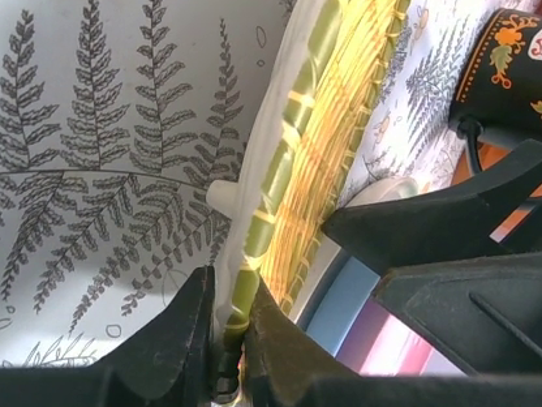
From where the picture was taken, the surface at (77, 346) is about 6.1 in away.
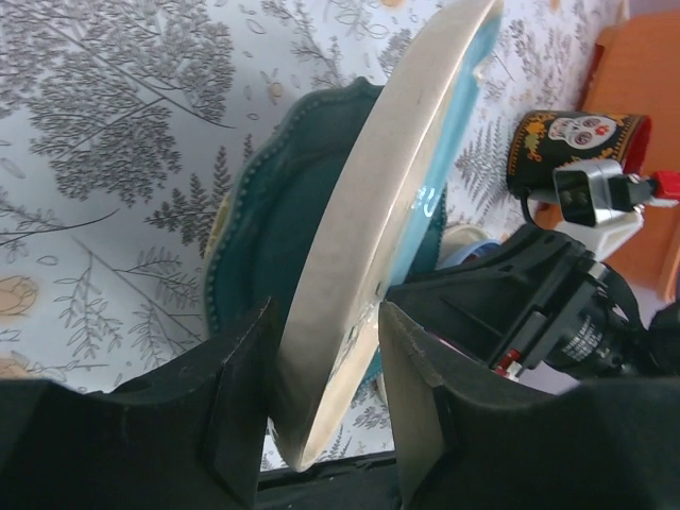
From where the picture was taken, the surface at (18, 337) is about 6.8 in away.
